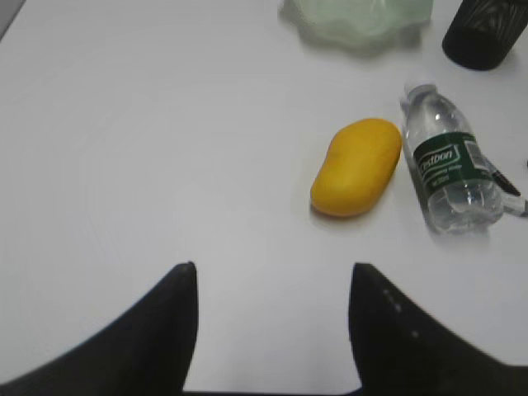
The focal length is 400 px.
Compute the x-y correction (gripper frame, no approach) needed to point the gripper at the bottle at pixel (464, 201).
16.6 centimeters to the right and 6.3 centimeters down
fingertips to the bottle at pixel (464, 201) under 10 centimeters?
Nope
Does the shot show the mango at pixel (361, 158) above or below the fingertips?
Above
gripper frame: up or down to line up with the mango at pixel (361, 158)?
Down
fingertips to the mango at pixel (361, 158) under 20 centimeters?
Nope
